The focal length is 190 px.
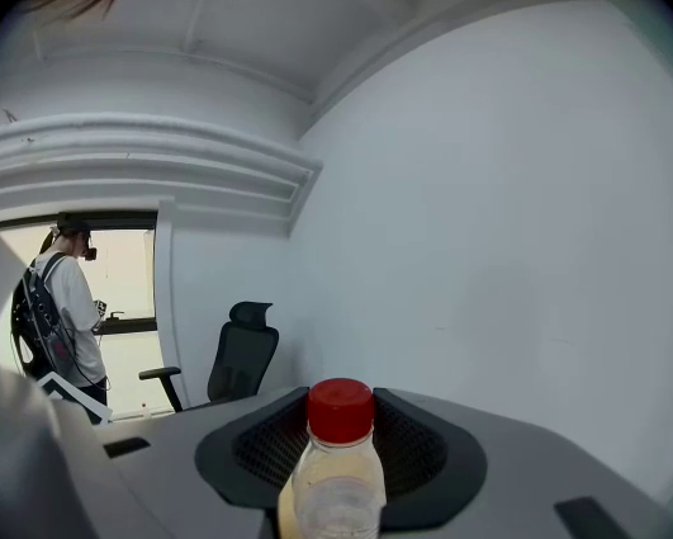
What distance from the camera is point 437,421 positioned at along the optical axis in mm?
55

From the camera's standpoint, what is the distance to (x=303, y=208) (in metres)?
1.49

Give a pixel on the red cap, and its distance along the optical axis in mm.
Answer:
(341, 411), 78 mm

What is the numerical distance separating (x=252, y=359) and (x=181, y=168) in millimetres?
1400

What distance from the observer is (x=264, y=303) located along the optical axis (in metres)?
1.09

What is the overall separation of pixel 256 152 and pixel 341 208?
0.73 meters

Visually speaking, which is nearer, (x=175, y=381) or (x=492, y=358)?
(x=492, y=358)

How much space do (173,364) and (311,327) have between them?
1.06 m

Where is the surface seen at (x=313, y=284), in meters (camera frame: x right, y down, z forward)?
(-0.159, 0.105, 1.325)

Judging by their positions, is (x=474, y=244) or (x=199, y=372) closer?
(x=474, y=244)

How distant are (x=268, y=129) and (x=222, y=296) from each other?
148.5 cm

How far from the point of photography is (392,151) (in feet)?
2.83

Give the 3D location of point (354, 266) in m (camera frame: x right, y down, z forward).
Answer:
(0.095, -0.014, 1.030)

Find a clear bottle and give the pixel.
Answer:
(339,505)

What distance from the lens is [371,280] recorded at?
93.0 cm

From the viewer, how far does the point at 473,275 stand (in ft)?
1.89

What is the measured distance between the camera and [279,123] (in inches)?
62.66

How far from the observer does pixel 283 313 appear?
1622 millimetres

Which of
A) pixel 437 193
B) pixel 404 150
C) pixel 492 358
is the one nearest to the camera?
pixel 492 358
